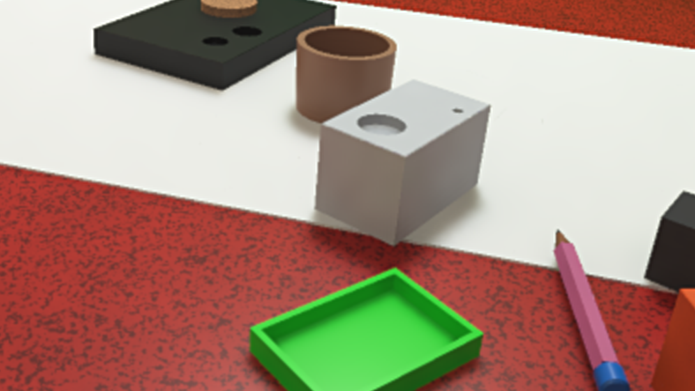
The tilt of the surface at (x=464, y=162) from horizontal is 90°.
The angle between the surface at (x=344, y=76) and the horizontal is 89°.
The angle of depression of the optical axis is 30°.
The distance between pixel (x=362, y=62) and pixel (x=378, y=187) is 11.9 cm.
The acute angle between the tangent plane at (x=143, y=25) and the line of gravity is 90°.
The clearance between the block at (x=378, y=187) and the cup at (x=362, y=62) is 3.9 cm.
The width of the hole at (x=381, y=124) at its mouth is 2.3 cm.
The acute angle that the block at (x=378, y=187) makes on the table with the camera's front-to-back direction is 33°.
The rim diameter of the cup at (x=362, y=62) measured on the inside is 5.2 cm.
